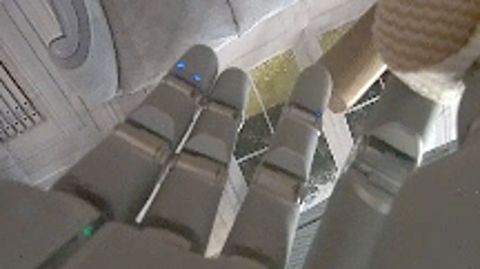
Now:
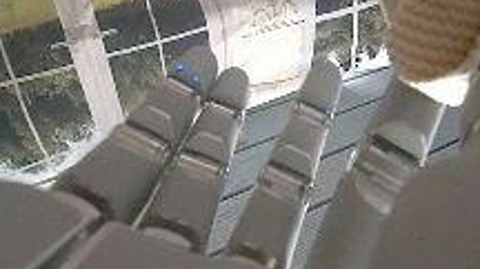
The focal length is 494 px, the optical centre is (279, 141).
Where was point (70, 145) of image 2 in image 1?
[319, 188]
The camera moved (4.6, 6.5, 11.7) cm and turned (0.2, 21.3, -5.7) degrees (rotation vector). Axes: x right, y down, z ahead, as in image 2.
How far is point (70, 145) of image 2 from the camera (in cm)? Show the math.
Match in image 1: (319, 188)
Lens distortion: small
With the camera's turn undone = (319, 188) rotated by (-0.2, -21.3, 5.7) degrees = (126, 186)
Parallax in x = 126 - 70 = 56 px
Pixels from centre = 126 - 279 = -153 px
Depth = (focal length * move right - pixels from centre * move ahead) / parallax = (494 * 4.6 - (-153) * 11.7) / 56 = (2272.4 - (-1790.1)) / 56 = 4062.5 / 56 = 72.5 cm
